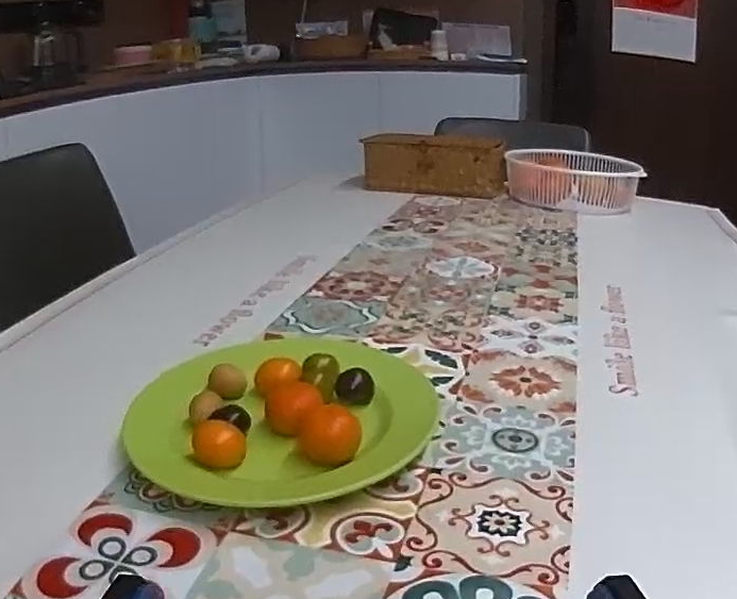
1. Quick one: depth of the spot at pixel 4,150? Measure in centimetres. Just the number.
116.0
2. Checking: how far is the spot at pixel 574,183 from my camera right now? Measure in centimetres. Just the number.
106.0
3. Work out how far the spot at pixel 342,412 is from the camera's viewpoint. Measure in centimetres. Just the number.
40.2
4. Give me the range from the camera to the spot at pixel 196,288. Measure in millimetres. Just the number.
745
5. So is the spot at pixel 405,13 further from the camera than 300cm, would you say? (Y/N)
N
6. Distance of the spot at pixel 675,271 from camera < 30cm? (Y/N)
N
